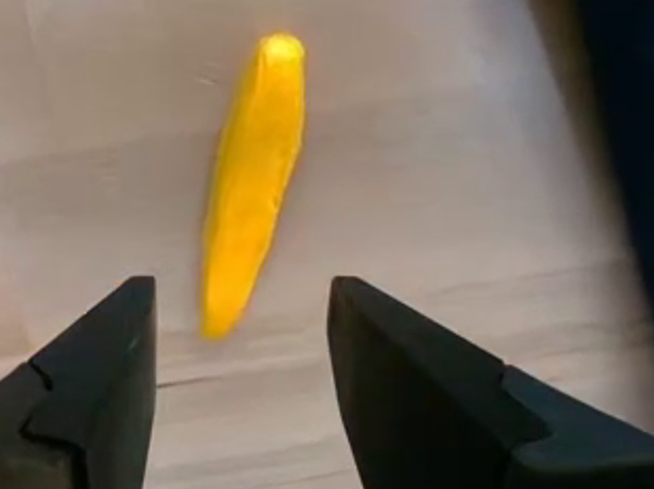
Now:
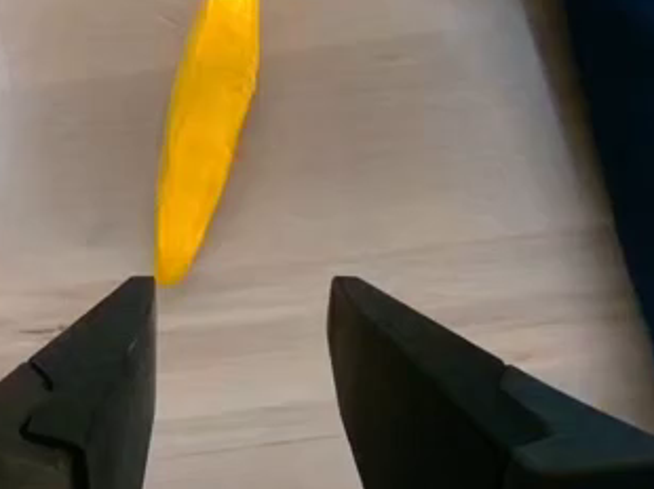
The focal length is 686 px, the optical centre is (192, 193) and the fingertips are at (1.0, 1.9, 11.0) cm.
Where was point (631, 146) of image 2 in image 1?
out of view
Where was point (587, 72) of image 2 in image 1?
[612, 120]
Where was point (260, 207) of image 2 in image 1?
[301, 257]
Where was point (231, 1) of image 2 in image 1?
[279, 67]
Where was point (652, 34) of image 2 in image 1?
out of view
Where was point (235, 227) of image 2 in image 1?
[277, 279]
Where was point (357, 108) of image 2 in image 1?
[395, 161]
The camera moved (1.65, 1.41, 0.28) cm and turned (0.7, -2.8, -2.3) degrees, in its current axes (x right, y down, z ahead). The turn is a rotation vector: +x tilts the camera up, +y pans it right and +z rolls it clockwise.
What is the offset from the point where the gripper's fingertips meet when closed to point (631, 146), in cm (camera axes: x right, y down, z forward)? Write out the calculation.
Same point in image 1: out of view, so can't triangulate
Depth by eye ~ 13.5 cm
Right of the camera ~ 8.8 cm
Down from the camera ~ -0.9 cm
From the fingertips = (right, down, depth) - fingertips = (8.8, -0.9, 13.5) - (1.0, 1.9, 11.0) = (7.8, -2.8, 2.5) cm
Would the fingertips close on that exact spot? no
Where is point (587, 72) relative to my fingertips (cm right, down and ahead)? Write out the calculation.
Same point in image 1: (612, 120)
Lens distortion: small
With the camera's turn undone = (612, 120) rotated by (-0.7, 2.8, 2.3) degrees = (662, 144)
Shift in x = 662 - 587 = 75 px
Pixels from centre = 662 - 192 = 470 px
Depth = (focal length * move right - pixels from centre * move ahead) / shift = (686 * 1.65 - 470 * 0.28) / 75 = (1131.9 - 131.6) / 75 = 1000.3 / 75 = 13.3 cm
Right of the camera = (x - centre x) * depth / focal length = (587 - 192) * 13.3 / 686 = 7.7 cm
Down from the camera = (y - centre y) * depth / focal length = (72 - 193) * 13.3 / 686 = -2.3 cm
From the fingertips = (right, down, depth) - fingertips = (7.7, -2.3, 13.3) - (1.0, 1.9, 11.0) = (6.7, -4.2, 2.3) cm
Would the fingertips close on that exact spot? no
